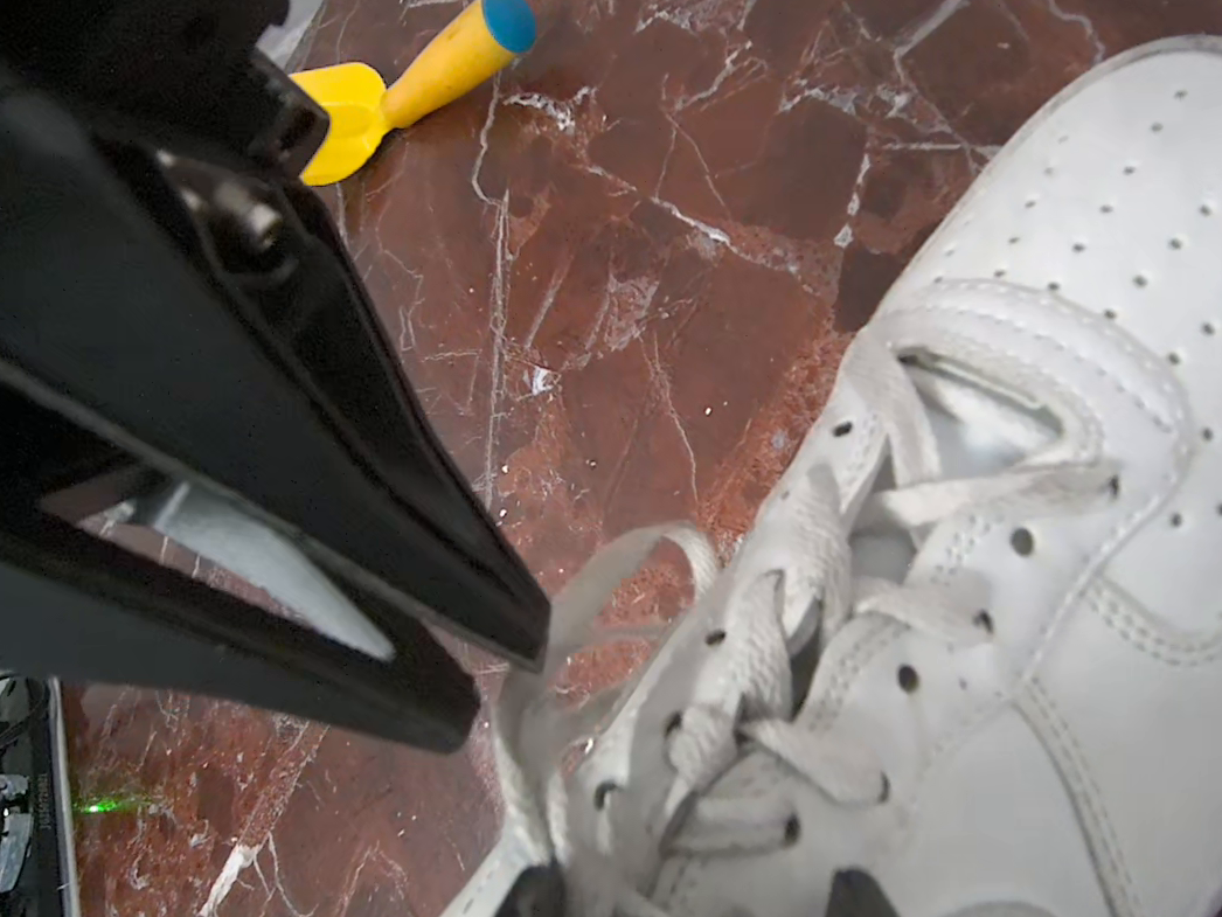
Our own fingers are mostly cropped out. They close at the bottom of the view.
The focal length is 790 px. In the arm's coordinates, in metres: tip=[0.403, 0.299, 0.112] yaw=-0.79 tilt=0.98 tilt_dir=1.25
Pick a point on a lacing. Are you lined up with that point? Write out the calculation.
Lacing: pixel (826, 764)
Going straight down, the gripper lands at: (677, 905)
Offset right in the picture: about 0.013 m
Offset up in the picture: about 0.015 m
Picture right, in the arm's axes = (cos(yaw), sin(yaw)) = (cos(-0.79), sin(-0.79)) = (0.704, -0.710)
Picture up, in the arm's axes = (-sin(yaw), cos(yaw)) = (0.710, 0.704)
Move = offset right * picture right + offset up * picture up = 0.013 * (0.704, -0.710) + 0.015 * (0.710, 0.704) = (0.020, 0.001) m
Goal = tip + move = (0.403, 0.299) + (0.020, 0.001) = (0.423, 0.300) m
Distance to move = sqrt(0.020^2 + 0.001^2) = 0.02002 m
Lined up (within 0.02 m)? 0.02002 >= 0.02, so no
